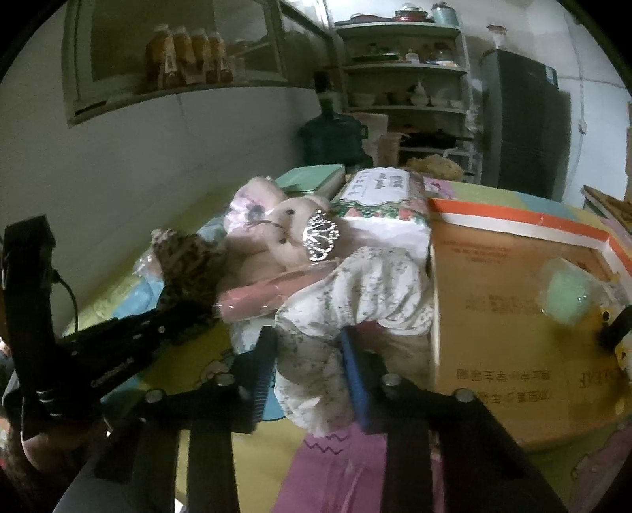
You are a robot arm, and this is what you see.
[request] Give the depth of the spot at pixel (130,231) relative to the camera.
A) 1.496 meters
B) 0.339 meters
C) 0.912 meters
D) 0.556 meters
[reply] B) 0.339 meters
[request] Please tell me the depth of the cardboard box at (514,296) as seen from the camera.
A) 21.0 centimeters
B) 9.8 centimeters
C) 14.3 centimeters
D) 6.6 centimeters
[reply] C) 14.3 centimeters
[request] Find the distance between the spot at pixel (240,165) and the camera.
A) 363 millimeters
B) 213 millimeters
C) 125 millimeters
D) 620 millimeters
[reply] D) 620 millimeters
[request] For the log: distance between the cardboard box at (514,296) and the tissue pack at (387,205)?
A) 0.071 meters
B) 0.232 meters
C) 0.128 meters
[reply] C) 0.128 meters
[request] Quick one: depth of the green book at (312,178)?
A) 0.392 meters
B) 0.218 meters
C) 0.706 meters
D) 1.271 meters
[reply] B) 0.218 meters
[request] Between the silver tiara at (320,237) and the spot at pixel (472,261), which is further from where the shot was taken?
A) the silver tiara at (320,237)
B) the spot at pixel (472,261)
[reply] B) the spot at pixel (472,261)
